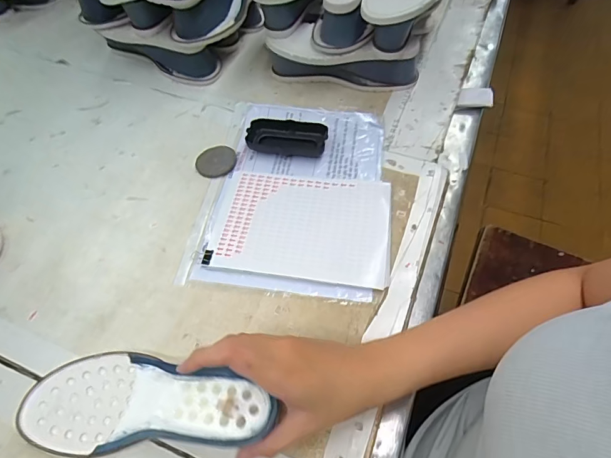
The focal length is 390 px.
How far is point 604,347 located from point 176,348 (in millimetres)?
357

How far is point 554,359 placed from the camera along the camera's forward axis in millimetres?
212

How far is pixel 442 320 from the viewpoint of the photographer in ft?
1.193

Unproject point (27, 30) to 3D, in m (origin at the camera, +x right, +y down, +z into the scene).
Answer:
(-0.538, -0.384, 0.749)

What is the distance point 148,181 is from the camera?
0.532 meters

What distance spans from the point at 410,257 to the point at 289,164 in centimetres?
21.0

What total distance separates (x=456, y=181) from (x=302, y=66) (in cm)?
29.0

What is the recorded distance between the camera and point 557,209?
1.416 m

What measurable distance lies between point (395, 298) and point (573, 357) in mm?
219

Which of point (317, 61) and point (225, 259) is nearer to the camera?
point (225, 259)

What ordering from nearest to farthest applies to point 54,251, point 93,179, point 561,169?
point 54,251 < point 93,179 < point 561,169

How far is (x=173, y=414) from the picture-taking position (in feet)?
1.102

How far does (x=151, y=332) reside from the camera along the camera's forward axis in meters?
0.411

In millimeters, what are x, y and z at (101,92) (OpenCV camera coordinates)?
(-334, -224, 635)

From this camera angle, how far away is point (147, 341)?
1.328 ft

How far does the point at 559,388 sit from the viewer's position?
0.200 metres

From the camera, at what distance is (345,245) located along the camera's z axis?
1.505 feet

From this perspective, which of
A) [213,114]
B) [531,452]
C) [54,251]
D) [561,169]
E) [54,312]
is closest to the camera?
[531,452]

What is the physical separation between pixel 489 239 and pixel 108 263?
65.3cm

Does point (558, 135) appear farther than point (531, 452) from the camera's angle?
Yes

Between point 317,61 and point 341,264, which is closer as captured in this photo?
point 341,264

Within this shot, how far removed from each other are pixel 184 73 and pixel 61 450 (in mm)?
556

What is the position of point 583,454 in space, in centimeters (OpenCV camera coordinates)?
(12.4, 10.1, 17.4)
